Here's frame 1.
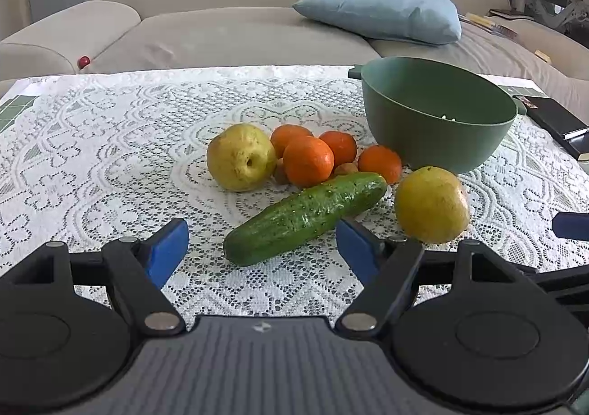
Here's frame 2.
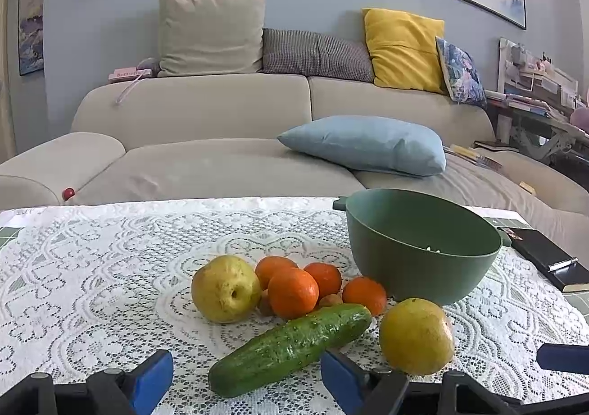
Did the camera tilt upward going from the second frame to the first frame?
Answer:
no
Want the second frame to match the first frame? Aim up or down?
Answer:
down
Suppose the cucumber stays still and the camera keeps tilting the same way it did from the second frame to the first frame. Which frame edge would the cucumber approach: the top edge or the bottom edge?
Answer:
the top edge
